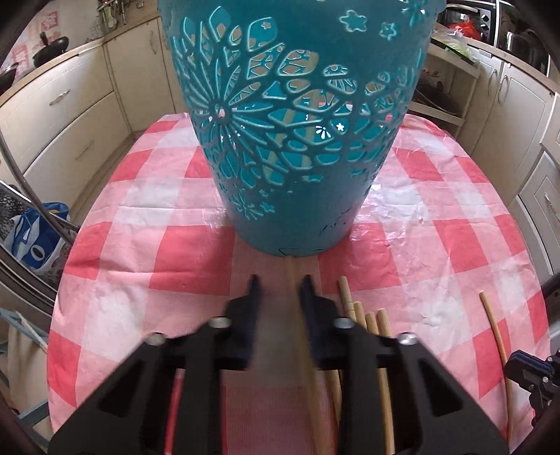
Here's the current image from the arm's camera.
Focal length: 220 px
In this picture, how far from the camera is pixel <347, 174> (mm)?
84 millimetres, roughly.
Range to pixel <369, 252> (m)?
Its depth is about 0.144 metres.
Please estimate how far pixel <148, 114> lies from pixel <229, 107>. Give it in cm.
The distance is about 134.9 centimetres.
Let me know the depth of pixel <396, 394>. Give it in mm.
I'd say 49 millimetres.
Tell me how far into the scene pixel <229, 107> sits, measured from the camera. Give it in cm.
Depth: 6.2 centimetres.
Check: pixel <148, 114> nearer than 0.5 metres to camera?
no
